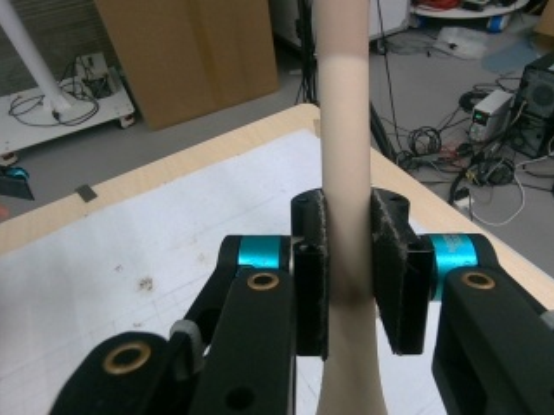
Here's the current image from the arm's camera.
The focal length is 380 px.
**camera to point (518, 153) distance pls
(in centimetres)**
152.3

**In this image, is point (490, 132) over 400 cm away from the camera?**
No.

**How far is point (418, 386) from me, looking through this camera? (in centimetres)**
34.5

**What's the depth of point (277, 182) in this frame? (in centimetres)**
58.4

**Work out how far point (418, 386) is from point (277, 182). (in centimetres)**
34.3

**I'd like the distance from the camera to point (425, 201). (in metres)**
0.527

